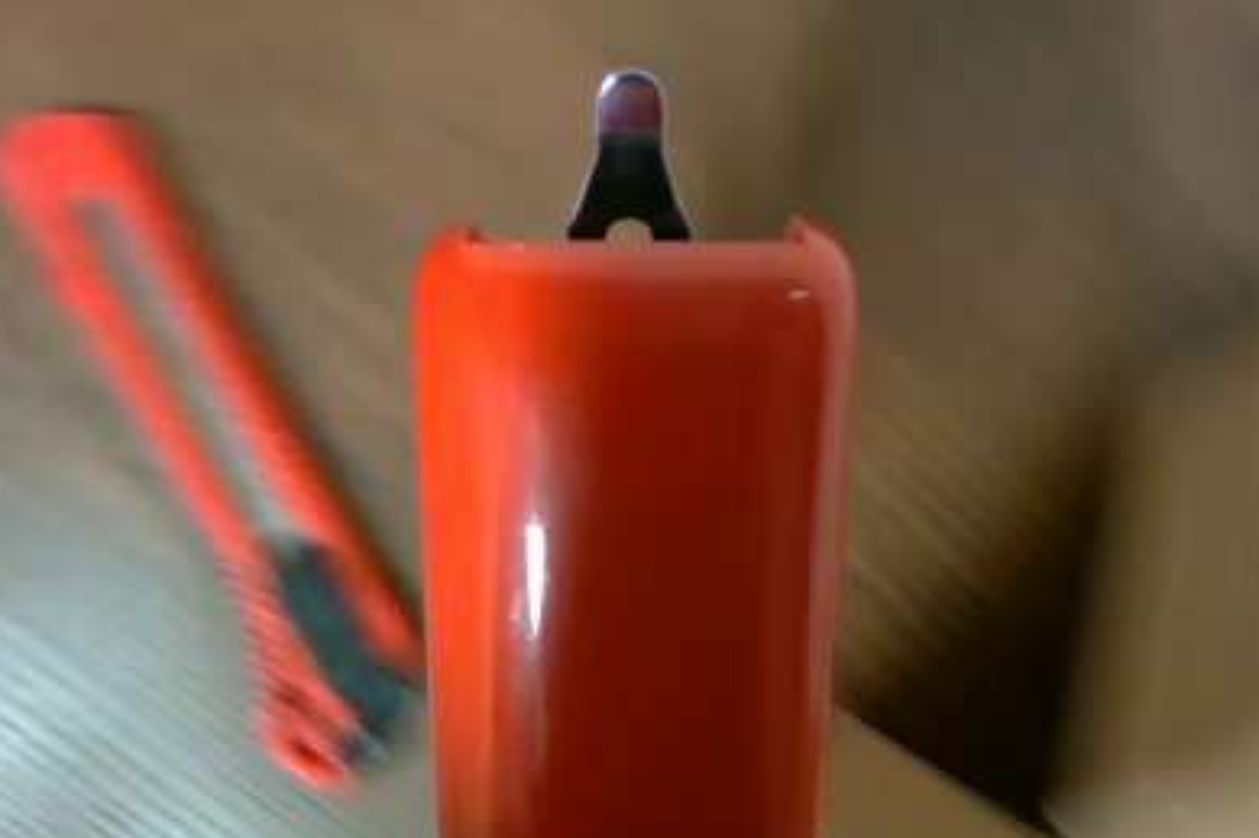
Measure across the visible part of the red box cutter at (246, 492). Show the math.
Real size ≈ 14.7 cm
Edge pixels: (62, 115), (373, 752)
Apparent size = √((373 − 62)² + (752 − 115)²) = 709 px
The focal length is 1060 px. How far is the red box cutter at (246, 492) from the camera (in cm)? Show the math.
Depth = focal length × real size / apparent size = 1060 × 14.7 / 709 = 22.0 cm
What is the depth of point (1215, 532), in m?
0.265
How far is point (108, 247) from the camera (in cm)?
21.4
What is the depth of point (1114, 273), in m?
0.254
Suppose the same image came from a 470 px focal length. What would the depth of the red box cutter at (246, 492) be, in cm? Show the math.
Depth = focal length × real size / apparent size = 470 × 14.7 / 709 = 9.7 cm
